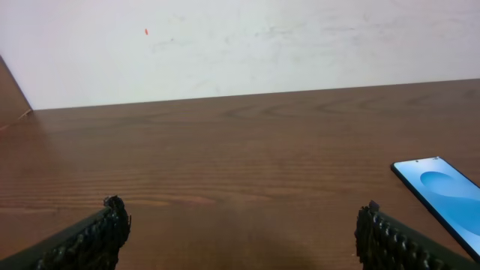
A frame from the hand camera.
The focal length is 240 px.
In the left-right direction, the phone is displaced from the claw by 25.5 centimeters to the right.
The along-axis distance from the fingertips to the phone works out to 17.1 centimeters.
